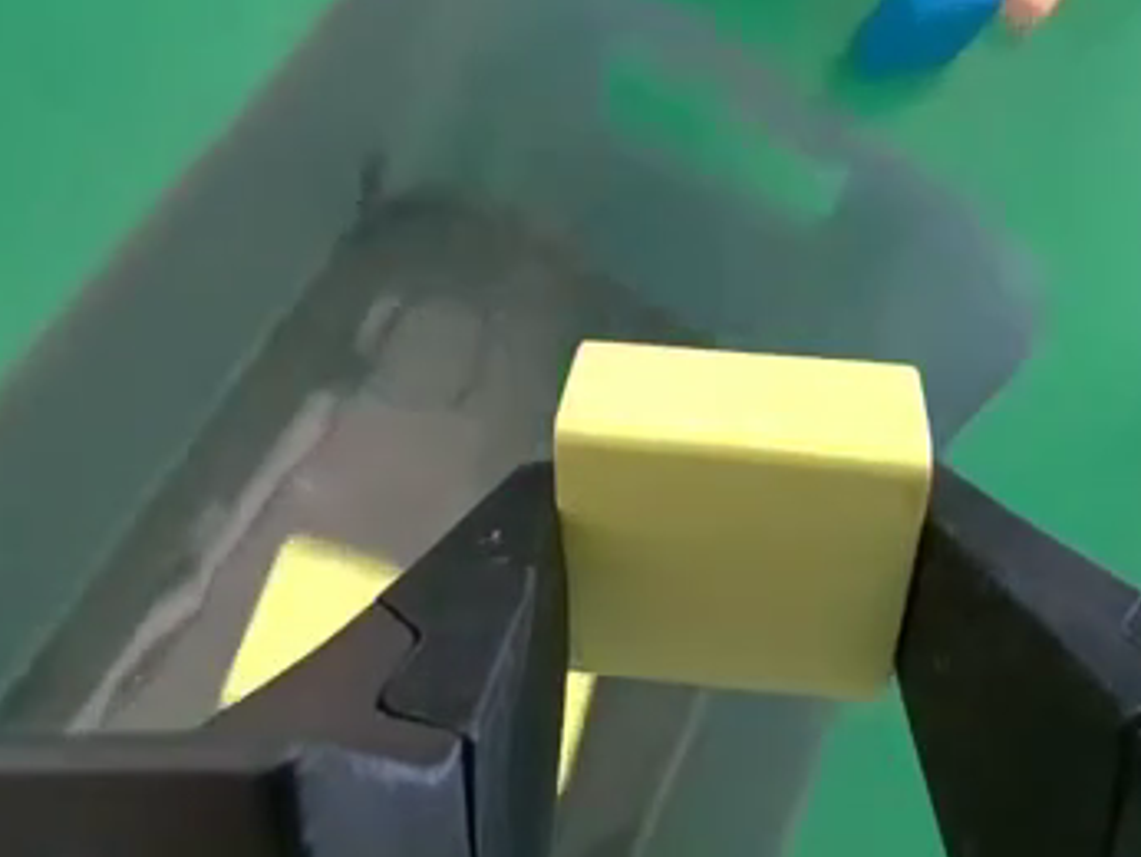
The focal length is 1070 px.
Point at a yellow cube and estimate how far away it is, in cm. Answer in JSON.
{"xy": [743, 519], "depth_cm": 9.1}
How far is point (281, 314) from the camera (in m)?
0.243
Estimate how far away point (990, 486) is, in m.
0.285
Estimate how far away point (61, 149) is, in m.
0.243
